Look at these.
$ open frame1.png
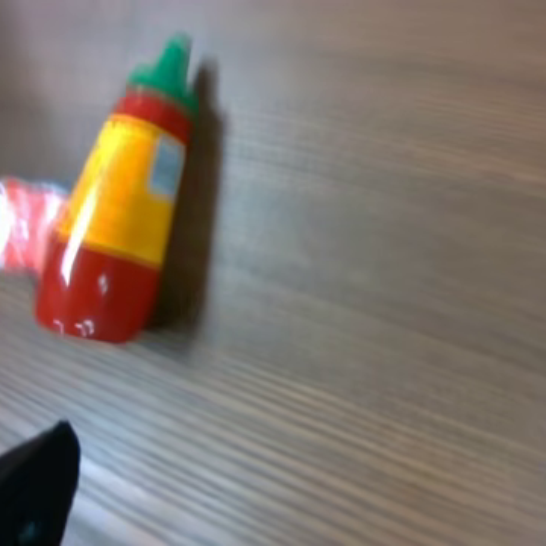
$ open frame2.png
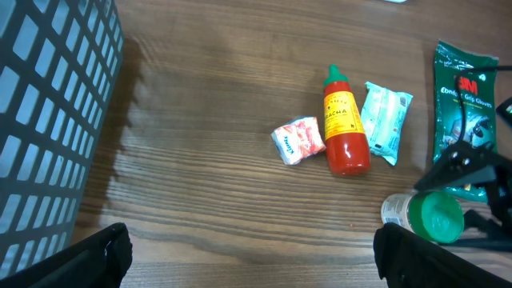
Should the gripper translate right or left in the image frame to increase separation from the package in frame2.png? left
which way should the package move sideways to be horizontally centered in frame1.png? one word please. right
